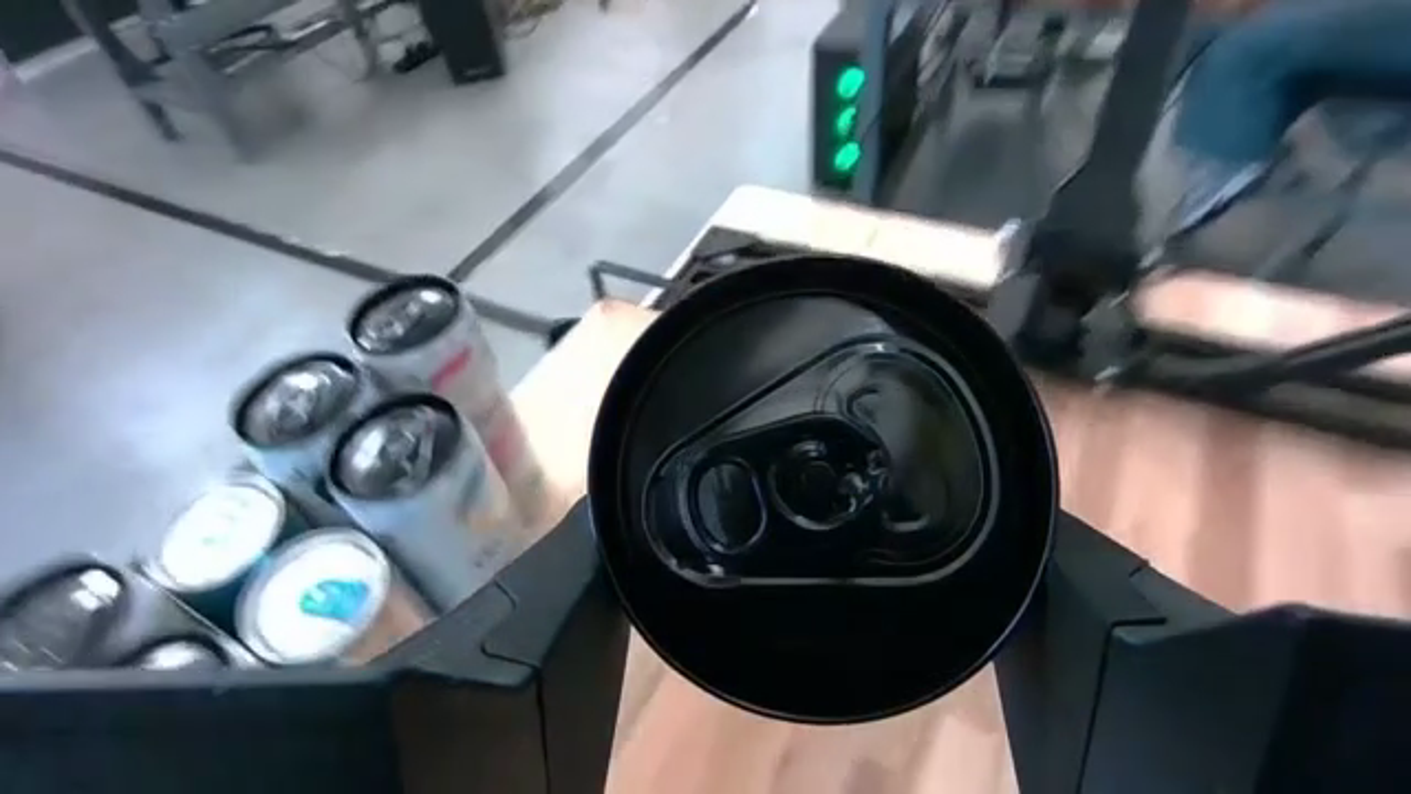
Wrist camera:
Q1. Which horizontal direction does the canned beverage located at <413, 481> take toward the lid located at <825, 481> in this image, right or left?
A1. Right

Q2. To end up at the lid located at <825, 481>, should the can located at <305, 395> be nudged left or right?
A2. Right

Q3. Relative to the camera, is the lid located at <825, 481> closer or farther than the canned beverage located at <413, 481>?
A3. Closer

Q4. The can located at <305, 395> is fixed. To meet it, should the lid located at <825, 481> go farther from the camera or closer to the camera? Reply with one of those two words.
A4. Farther

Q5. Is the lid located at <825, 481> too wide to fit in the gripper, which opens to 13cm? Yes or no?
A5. No

